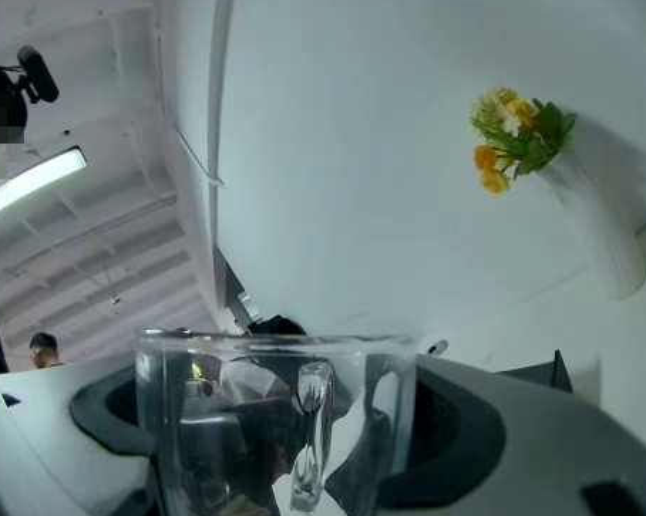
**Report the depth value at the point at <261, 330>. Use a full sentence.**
The range from the camera to the point at <261, 330> is 138.1 cm.

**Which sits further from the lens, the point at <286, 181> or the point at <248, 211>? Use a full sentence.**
Of the point at <248, 211> and the point at <286, 181>, the one with the larger depth is the point at <248, 211>.

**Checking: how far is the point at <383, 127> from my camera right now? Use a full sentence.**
Looking through the camera, the point at <383, 127> is about 45.2 cm away.

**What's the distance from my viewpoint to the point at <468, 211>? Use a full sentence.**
The point at <468, 211> lies at roughly 41.8 cm from the camera.

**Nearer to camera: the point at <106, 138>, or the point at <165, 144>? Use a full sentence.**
Depth-wise, of the point at <106, 138> and the point at <165, 144>, the nearer is the point at <106, 138>.

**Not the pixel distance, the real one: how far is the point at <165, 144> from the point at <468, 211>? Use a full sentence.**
Between the point at <165, 144> and the point at <468, 211>, the distance is 257.1 cm.

